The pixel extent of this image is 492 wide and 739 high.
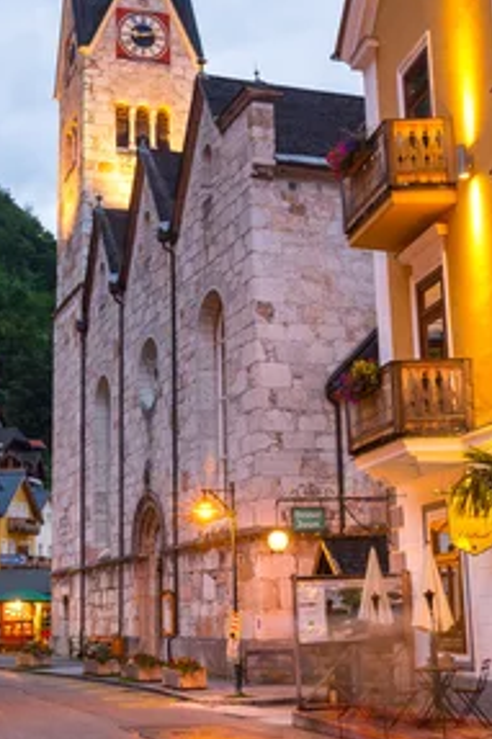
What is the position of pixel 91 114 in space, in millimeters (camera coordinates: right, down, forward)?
(-6291, -10379, 51406)

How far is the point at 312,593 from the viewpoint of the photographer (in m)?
21.2

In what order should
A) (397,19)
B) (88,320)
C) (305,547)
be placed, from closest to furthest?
(397,19)
(305,547)
(88,320)

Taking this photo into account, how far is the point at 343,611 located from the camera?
21391 mm

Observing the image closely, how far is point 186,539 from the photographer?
33.5 meters

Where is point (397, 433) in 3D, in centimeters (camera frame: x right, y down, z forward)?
(209, 87, 1767)

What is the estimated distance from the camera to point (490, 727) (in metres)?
16.1

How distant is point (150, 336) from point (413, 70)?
1906cm

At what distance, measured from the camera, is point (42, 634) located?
64.9 meters

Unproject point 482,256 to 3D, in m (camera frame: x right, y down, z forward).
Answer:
(3.23, -1.55, 17.34)

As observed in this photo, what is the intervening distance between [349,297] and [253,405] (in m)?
3.67

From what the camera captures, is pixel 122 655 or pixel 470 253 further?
pixel 122 655

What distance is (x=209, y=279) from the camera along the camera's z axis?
33.0m

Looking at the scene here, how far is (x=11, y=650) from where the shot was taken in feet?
184

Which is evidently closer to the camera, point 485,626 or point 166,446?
point 485,626

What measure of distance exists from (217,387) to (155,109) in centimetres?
2278

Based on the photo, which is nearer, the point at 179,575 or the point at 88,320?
the point at 179,575

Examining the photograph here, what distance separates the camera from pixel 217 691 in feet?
89.0

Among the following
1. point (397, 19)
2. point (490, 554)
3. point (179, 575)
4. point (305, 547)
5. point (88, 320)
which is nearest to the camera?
point (490, 554)

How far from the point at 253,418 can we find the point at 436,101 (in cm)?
1177

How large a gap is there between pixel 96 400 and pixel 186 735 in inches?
1058

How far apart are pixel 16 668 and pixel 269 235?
63.2ft

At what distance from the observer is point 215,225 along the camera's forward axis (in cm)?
3282
